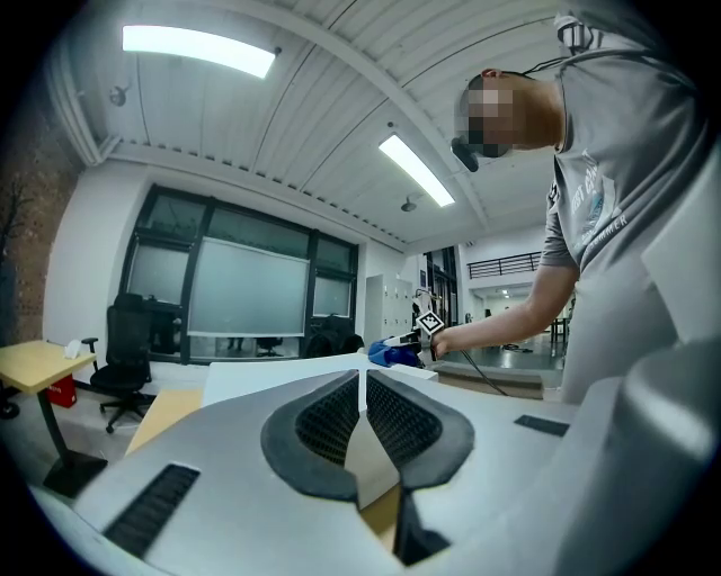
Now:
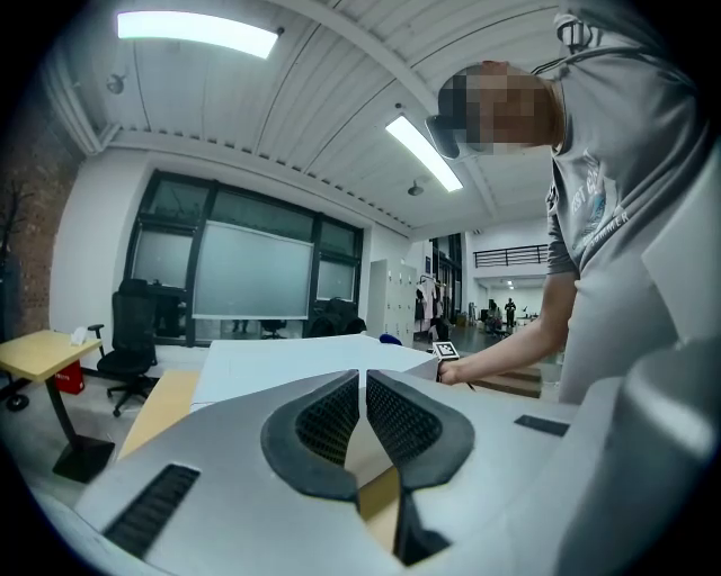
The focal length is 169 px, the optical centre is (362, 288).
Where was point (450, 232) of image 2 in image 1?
[443, 245]
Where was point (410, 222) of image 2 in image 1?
[404, 237]
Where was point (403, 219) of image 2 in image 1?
[397, 235]
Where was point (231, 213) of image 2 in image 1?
[228, 229]
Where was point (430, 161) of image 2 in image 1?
[422, 178]
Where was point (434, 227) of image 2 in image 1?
[427, 241]
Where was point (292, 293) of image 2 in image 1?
[288, 309]
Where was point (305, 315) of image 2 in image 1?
[302, 332]
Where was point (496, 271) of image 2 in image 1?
[490, 281]
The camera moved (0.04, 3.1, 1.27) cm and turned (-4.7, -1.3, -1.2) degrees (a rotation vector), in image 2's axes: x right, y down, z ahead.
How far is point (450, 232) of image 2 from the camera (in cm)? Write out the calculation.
In image 1: (443, 245)
Lens distortion: too large to triangulate
Estimated depth ≈ 325.2 cm
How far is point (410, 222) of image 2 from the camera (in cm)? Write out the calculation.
In image 1: (404, 237)
Lens distortion: small
Without the rotation = (404, 237) rotated by (4.7, 1.3, 1.2) degrees = (411, 222)
Shift in x = 411 − 410 = 1 px, too small to triangulate
Estimated depth ≈ 361.7 cm
